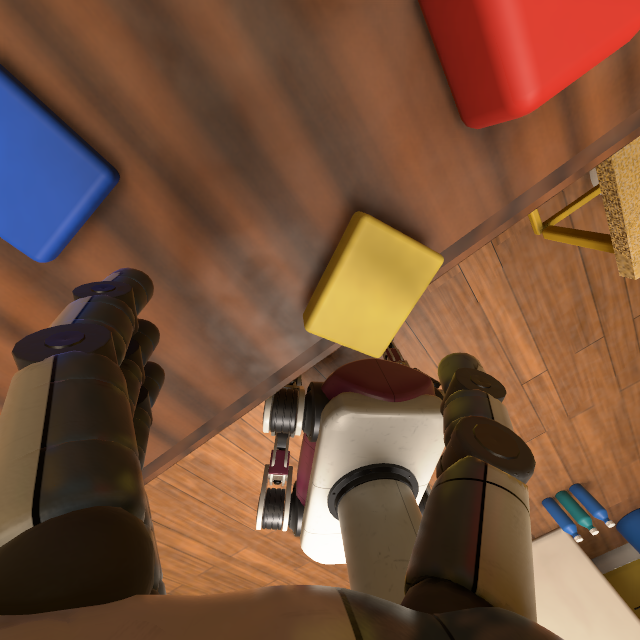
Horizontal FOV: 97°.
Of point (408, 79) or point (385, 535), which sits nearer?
point (408, 79)

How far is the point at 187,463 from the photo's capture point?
49.97 inches

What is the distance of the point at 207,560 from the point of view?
1.617m

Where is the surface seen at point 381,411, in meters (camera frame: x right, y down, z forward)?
(0.110, 0.164, 0.508)

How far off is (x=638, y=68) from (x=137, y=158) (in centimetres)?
28.4

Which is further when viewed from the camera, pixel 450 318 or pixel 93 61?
pixel 450 318

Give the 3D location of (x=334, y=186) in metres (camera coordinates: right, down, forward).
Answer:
(0.009, -0.080, 0.169)

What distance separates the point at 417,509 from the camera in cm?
52.9

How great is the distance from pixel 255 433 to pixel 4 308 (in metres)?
1.178

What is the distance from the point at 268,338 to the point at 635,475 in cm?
269.6

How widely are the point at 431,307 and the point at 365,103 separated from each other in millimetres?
997

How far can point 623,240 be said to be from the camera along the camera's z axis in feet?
1.736

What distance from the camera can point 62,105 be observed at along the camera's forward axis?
5.46 inches

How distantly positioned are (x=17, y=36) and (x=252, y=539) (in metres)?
2.000

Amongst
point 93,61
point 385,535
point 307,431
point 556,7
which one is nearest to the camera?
point 556,7

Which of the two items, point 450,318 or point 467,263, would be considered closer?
point 467,263

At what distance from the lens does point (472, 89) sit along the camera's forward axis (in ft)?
0.443

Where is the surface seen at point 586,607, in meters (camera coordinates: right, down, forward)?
(1.527, 1.648, 1.621)

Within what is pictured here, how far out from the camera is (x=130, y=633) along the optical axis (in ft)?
0.086

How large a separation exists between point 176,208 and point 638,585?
358.1 cm

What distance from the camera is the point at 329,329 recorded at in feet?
0.597

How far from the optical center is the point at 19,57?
13.0cm

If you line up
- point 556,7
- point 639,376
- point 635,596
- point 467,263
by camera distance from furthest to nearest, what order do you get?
point 635,596 > point 639,376 > point 467,263 > point 556,7
